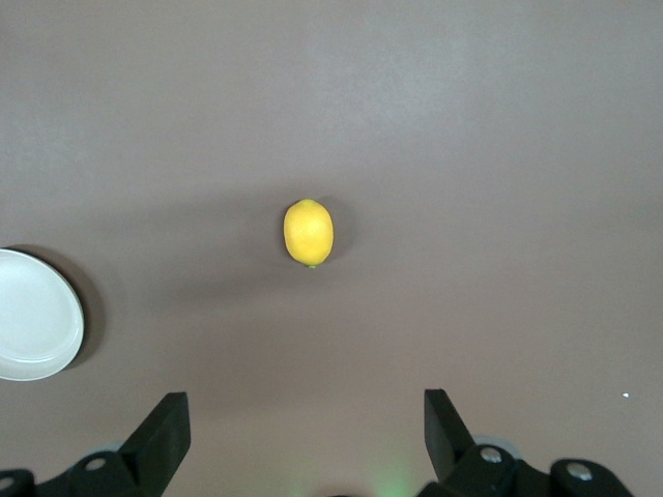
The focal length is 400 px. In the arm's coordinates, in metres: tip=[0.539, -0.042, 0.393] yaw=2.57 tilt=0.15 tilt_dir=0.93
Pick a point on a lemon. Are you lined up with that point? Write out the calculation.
Lemon: at (307, 223)
Where the gripper would land: (325, 224)
Gap right in the picture ≈ -0.023 m
Gap up in the picture ≈ 0.002 m
Picture right, in the arm's axes = (cos(yaw), sin(yaw)) = (cos(2.57), sin(2.57)) = (-0.841, 0.541)
Picture up, in the arm's axes = (-sin(yaw), cos(yaw)) = (-0.541, -0.841)
Move = gap right × picture right + gap up × picture up = -0.023 × (-0.841, 0.541) + 0.002 × (-0.541, -0.841) = (0.018, -0.014) m
Target = tip + move = (0.539, -0.042) + (0.018, -0.014) = (0.557, -0.056) m
Length of the move = √(0.018² + (-0.014)²) = 0.023 m
Lined up (within 0.02 m)? 0.023 ≥ 0.02, so no
